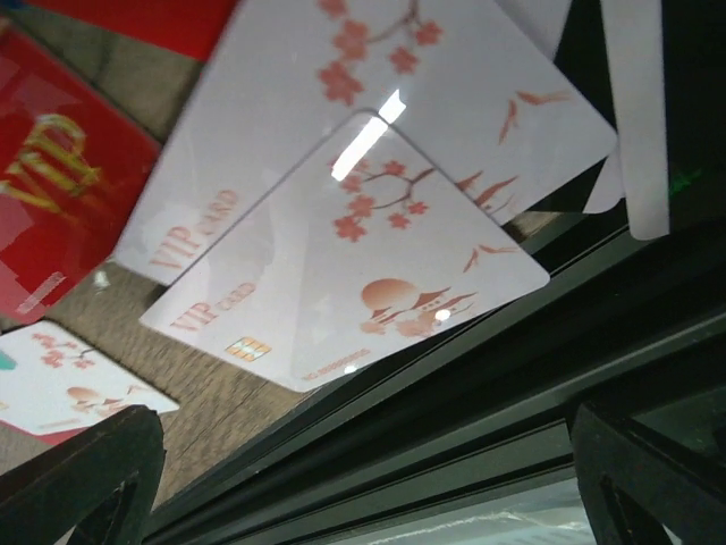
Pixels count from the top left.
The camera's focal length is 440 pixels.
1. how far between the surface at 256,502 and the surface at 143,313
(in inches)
6.8in.
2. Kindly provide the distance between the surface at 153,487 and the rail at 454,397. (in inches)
3.6in.
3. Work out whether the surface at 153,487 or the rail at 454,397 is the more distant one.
The rail at 454,397.
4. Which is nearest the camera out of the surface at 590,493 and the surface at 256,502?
The surface at 590,493.
